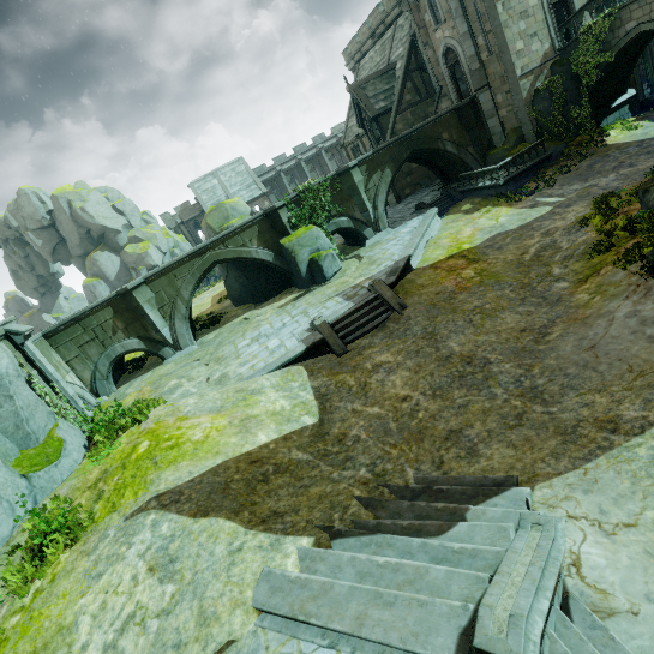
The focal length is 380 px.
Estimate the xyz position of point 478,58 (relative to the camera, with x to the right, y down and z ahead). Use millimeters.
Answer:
(9754, -17370, 23750)

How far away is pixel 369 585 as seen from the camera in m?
5.91

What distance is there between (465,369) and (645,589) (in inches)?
247

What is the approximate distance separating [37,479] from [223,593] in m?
8.17

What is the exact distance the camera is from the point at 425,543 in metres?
6.21

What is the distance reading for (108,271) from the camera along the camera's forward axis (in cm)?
4914

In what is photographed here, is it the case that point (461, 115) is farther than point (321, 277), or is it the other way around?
point (461, 115)

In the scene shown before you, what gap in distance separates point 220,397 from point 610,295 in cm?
1244

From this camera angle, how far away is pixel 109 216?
1924 inches

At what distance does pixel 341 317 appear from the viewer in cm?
1578

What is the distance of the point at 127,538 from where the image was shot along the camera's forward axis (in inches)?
329

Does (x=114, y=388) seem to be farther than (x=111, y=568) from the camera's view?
Yes

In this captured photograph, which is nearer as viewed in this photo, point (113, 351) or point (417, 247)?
point (417, 247)

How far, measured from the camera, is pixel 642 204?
12814 millimetres

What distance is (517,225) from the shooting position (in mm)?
18688

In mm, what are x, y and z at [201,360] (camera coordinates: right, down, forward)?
(-6548, 1688, 20211)

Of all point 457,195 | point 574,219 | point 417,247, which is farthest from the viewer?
point 457,195

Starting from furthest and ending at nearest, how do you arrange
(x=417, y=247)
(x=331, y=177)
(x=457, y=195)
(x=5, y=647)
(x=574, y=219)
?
1. (x=457, y=195)
2. (x=331, y=177)
3. (x=417, y=247)
4. (x=574, y=219)
5. (x=5, y=647)

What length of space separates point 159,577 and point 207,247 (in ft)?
58.3

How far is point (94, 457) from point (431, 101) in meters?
34.5

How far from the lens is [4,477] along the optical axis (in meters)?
10.8

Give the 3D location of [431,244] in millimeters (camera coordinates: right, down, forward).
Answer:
(5802, -4645, 21003)

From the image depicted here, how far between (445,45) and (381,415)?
88.7 feet
